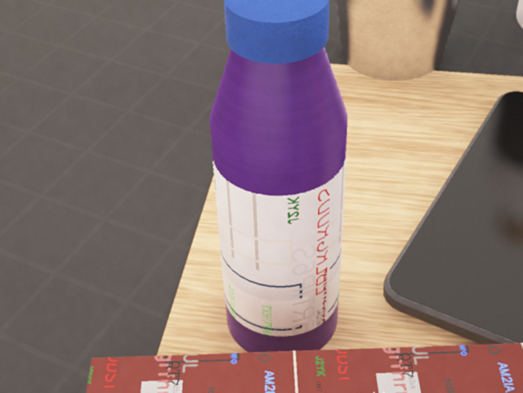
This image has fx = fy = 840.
Q: Which is closer to the camera if you compare point (401, 79) and point (279, 186)?
A: Point (279, 186).
Q: Identify whichever of point (337, 359) and point (211, 330) lies farther from the camera.
A: Point (211, 330).
Q: Along the viewing direction, how far away is the bottle seen at (279, 175)?
A: 25.3 cm.
